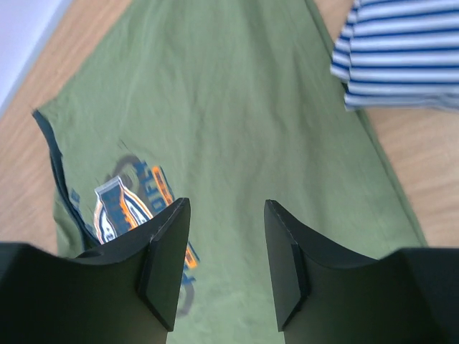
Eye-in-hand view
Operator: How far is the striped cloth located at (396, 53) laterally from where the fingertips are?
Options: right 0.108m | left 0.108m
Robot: right 0.108m
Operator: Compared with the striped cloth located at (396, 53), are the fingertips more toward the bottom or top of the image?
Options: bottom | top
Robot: bottom
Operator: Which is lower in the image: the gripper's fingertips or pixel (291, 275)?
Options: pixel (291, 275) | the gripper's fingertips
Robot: pixel (291, 275)
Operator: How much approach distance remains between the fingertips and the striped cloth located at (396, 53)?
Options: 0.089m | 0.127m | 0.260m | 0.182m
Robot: 0.089m
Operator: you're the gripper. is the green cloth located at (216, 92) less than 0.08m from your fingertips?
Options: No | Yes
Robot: No
